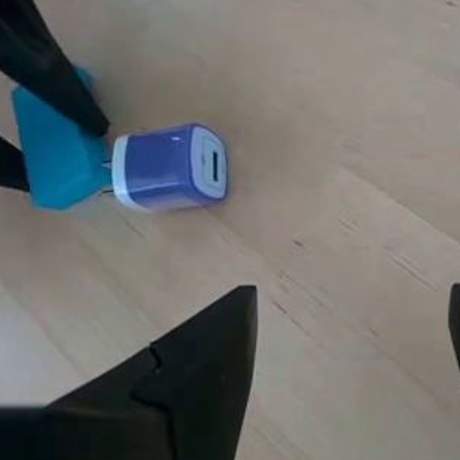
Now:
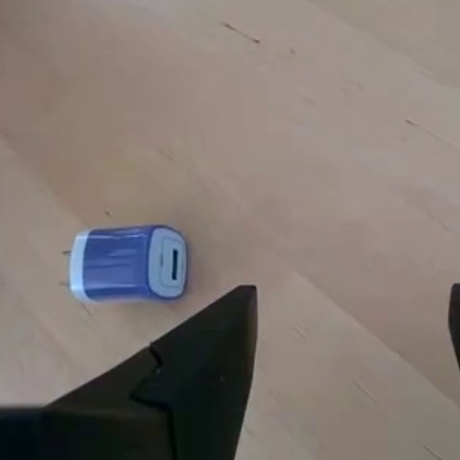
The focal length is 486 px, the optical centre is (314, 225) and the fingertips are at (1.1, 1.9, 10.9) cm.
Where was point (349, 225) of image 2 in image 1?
[393, 113]
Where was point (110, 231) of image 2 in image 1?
[149, 134]
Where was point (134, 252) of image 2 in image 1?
[174, 154]
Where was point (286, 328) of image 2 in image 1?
[331, 221]
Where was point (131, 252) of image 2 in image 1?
[171, 154]
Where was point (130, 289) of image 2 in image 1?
[175, 187]
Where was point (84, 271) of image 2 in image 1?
[126, 175]
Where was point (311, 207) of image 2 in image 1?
[354, 99]
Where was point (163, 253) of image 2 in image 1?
[204, 152]
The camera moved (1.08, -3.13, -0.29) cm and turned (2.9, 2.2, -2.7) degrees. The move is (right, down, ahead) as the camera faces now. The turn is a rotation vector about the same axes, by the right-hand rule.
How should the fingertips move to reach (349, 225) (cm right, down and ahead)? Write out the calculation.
Match in image 1: (393, 113)
Lens distortion: small
With the camera's turn undone = (393, 113) rotated by (-2.9, -2.2, 2.7) degrees = (378, 143)
Parallax in y = 143 − 225 = -82 px
Pixels from centre = 143 − 225 = -82 px
Depth = (focal length × move down − pixels from centre × move ahead) / parallax = (486 × (-3.13) − (-82) × (-0.29)) / (-82) = (-1521.18 − 23.78) / (-82) = -1544.96 / (-82) = 18.8 cm
Right of the camera = (x − centre x) × depth / focal length = (349 − 314) × 18.8 / 486 = 1.4 cm
Down from the camera = (y − centre y) × depth / focal length = (225 − 225) × 18.8 / 486 = 0.0 cm
Offset = (right, down, depth) − fingertips = (1.4, 0.0, 18.8) − (1.1, 1.9, 10.9) = (0.3, -1.9, 7.9) cm
If I closed now, would that point be between the fingertips? no
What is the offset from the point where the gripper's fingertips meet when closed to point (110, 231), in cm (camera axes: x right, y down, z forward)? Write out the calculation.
Match in image 1: (149, 134)
Lens distortion: small
With the camera's turn undone = (149, 134) rotated by (-2.9, -2.2, 2.7) degrees = (133, 150)
Parallax in y = 150 − 231 = -81 px
Pixels from centre = 150 − 225 = -75 px
Depth = (focal length × move down − pixels from centre × move ahead) / parallax = (486 × (-3.13) − (-75) × (-0.29)) / (-81) = (-1521.18 − 21.75) / (-81) = -1542.93 / (-81) = 19.0 cm
Right of the camera = (x − centre x) × depth / focal length = (110 − 314) × 19.0 / 486 = -8.0 cm
Down from the camera = (y − centre y) × depth / focal length = (231 − 225) × 19.0 / 486 = 0.2 cm
Offset = (right, down, depth) − fingertips = (-8.0, 0.2, 19.0) − (1.1, 1.9, 10.9) = (-9.1, -1.7, 8.1) cm
If I closed now, would that point be between the fingertips? no
